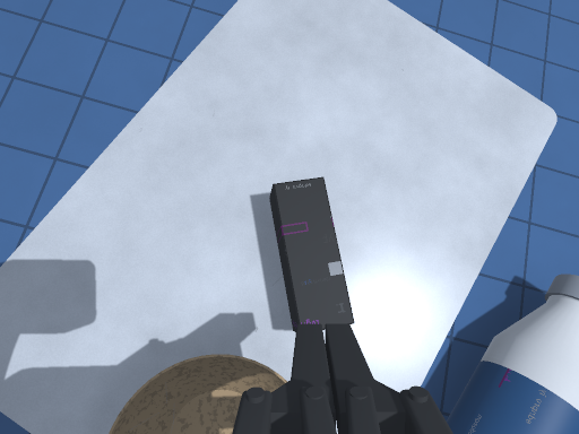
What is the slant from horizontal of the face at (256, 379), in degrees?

56°.

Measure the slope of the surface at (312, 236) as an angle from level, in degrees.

0°.

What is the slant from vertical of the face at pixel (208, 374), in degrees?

36°.

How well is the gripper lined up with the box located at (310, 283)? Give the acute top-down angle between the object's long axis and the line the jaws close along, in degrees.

80°.

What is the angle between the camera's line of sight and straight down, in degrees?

15°.

